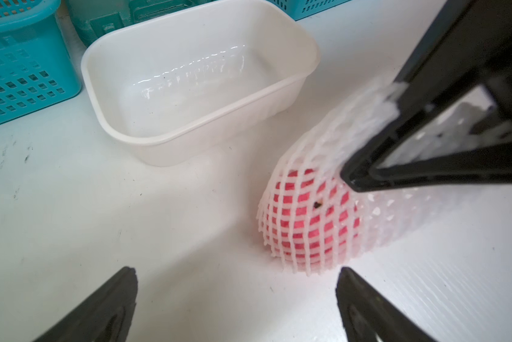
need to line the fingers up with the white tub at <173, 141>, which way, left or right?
left
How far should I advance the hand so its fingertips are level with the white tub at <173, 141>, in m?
0.111 metres
